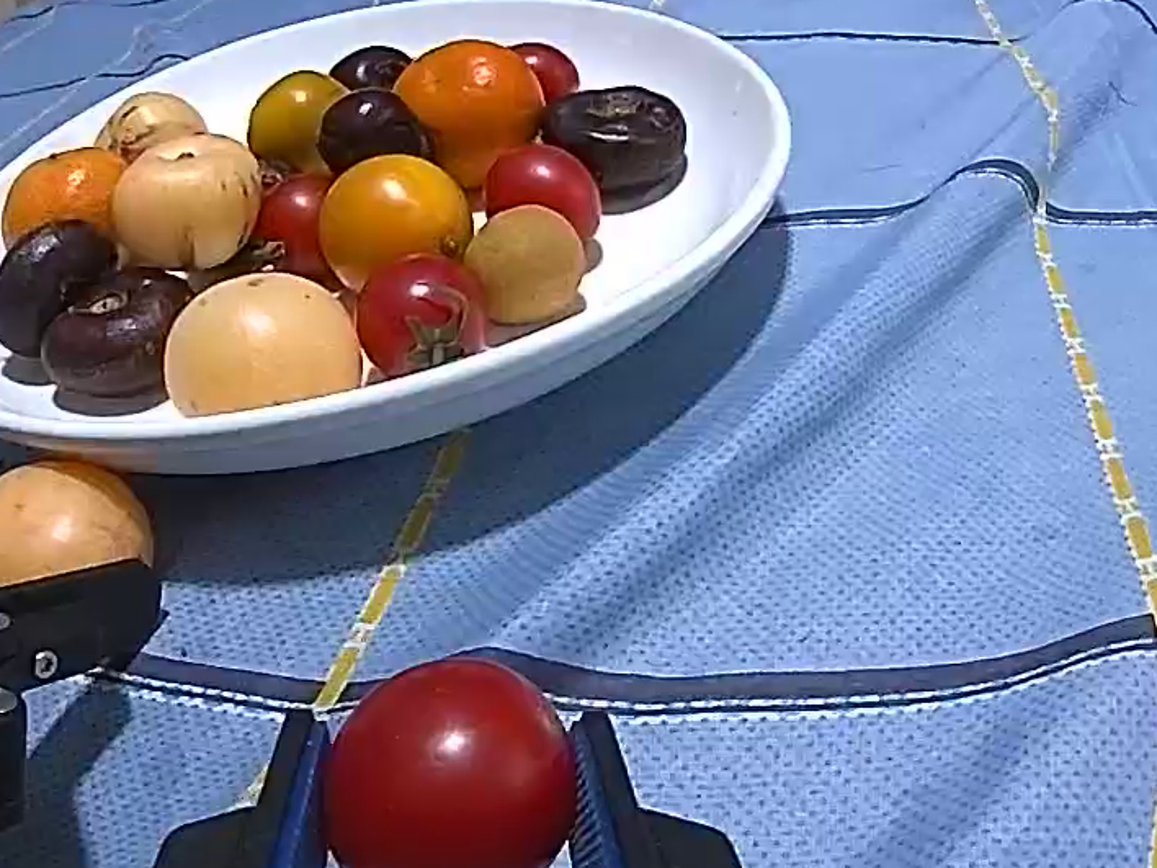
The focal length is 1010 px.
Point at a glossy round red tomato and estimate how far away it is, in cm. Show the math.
Pixel: (530, 174)
Endpoints: (490, 171), (598, 201)
Apparent span = √((598 - 490)² + (201 - 171)²) = 112 px
True span ≈ 2.8 cm
Distance from the camera = focal length · true span / apparent span = 1010 · 2.8 / 112 = 25.2 cm
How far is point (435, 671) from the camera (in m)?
0.117
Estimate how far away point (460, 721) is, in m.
0.110
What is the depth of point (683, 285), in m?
0.197
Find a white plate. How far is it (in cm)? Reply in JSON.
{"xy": [404, 411], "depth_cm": 18.7}
